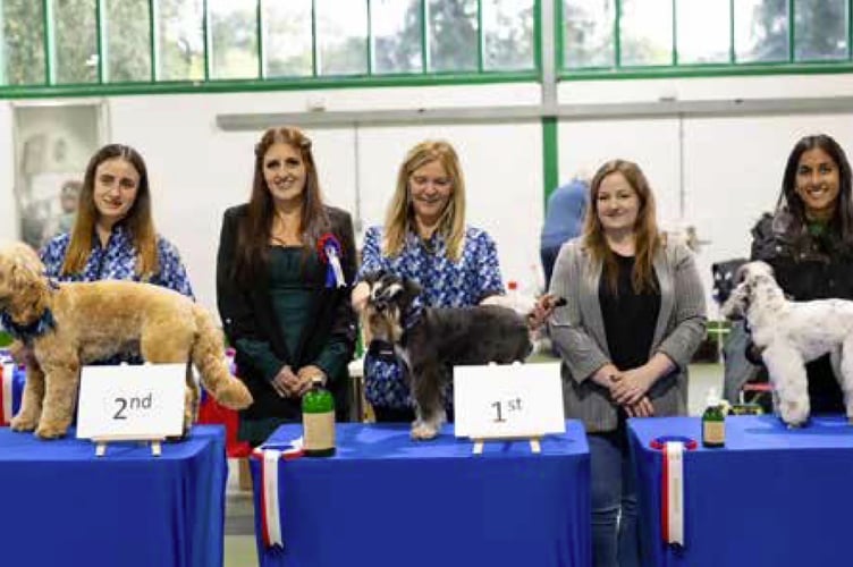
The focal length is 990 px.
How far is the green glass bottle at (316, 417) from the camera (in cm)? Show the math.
Opposite edges: (318, 378), (317, 455)
Physical size ≈ 17.5 cm
Apparent size = √((318 - 317)² + (455 - 378)²) = 77 px
Depth = focal length × physical size / apparent size = 990 × 17.5 / 77 = 225.0 cm
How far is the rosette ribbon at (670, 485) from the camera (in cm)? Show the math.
Opposite edges: (680, 436), (666, 545)
Physical size ≈ 24.2 cm
Apparent size = √((680 - 666)² + (545 - 436)²) = 110 px
Depth = focal length × physical size / apparent size = 990 × 24.2 / 110 = 217.8 cm
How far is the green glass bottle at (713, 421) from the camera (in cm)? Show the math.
Opposite edges: (714, 388), (712, 447)
Physical size ≈ 13.3 cm
Apparent size = √((714 - 712)² + (447 - 388)²) = 59 px
Depth = focal length × physical size / apparent size = 990 × 13.3 / 59 = 223.2 cm
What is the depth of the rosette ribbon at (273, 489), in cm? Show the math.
Opposite edges: (271, 448), (281, 548)
Physical size ≈ 22.7 cm
Apparent size = √((281 - 271)² + (548 - 448)²) = 100 px
Depth = focal length × physical size / apparent size = 990 × 22.7 / 100 = 224.7 cm
